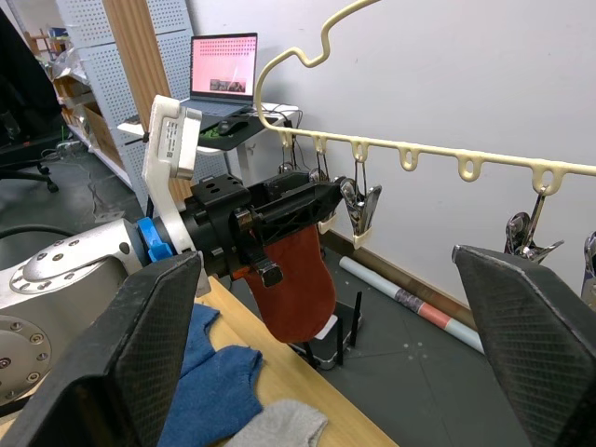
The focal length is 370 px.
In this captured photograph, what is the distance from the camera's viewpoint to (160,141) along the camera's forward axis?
194 mm

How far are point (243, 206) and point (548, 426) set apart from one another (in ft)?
0.595

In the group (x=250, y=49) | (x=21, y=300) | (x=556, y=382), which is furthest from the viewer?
(x=250, y=49)

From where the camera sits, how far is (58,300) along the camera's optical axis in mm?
176

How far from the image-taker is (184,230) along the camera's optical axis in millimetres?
209

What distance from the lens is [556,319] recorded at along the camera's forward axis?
6.5cm

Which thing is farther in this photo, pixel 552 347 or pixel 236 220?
pixel 236 220

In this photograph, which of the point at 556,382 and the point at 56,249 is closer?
the point at 556,382

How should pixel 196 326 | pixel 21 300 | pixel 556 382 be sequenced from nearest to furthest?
pixel 556 382 → pixel 21 300 → pixel 196 326

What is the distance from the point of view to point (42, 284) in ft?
0.582

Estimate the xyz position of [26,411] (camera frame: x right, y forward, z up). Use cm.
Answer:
(-4.0, 5.3, -2.8)

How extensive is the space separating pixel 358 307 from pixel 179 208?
88.4 cm

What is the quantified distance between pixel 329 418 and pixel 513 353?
0.303 meters

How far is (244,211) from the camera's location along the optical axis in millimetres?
219

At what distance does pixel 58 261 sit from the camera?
193 mm

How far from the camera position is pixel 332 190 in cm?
24.0

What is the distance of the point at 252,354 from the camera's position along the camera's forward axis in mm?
384

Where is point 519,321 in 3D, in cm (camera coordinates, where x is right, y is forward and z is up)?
(4.7, 7.7, -2.1)

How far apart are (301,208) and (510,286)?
0.161 m

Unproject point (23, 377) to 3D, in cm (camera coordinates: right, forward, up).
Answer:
(-13.4, 17.6, -7.6)

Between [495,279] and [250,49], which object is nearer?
[495,279]

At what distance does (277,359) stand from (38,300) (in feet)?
0.875

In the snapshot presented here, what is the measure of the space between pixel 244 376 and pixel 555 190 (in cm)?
31.4
